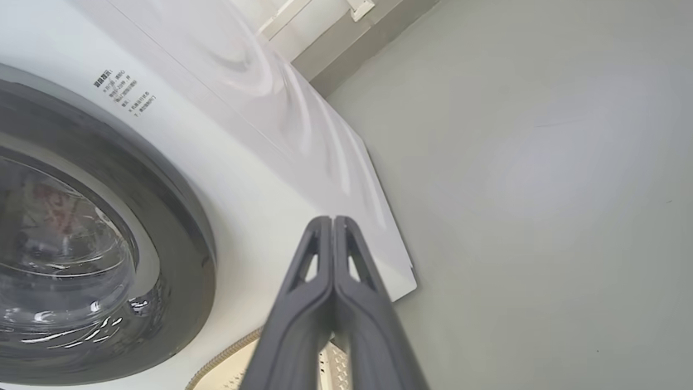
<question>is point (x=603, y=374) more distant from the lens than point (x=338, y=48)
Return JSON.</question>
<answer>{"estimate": false}</answer>
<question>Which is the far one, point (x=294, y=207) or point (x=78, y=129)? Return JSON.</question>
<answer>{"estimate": "point (x=294, y=207)"}</answer>
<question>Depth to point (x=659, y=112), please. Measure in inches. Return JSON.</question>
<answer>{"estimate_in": 22}</answer>
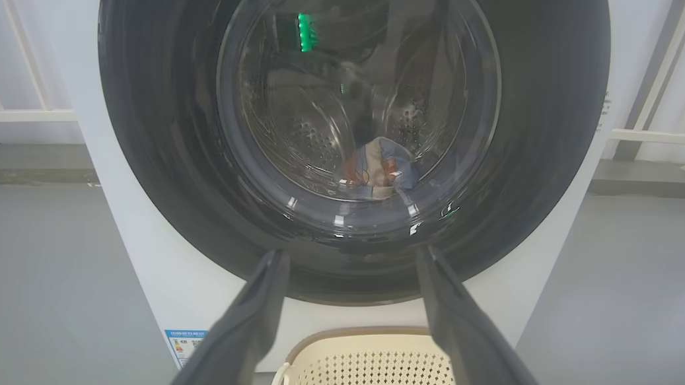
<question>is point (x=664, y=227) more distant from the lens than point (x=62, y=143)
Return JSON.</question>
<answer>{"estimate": false}</answer>
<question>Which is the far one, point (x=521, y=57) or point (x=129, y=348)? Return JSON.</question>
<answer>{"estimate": "point (x=129, y=348)"}</answer>
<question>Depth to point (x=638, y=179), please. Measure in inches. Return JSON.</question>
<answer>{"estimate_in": 50}</answer>
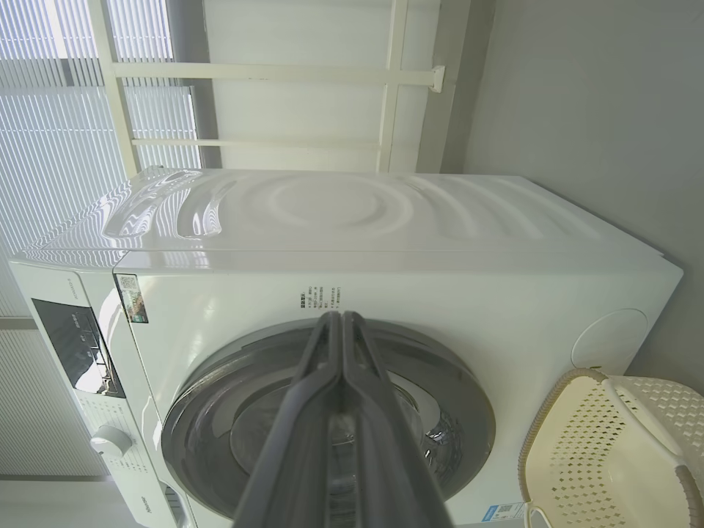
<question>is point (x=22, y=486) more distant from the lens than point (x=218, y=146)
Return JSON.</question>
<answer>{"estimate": true}</answer>
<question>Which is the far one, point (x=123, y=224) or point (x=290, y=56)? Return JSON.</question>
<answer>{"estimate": "point (x=290, y=56)"}</answer>
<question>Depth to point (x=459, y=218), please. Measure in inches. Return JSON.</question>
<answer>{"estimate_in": 23}</answer>
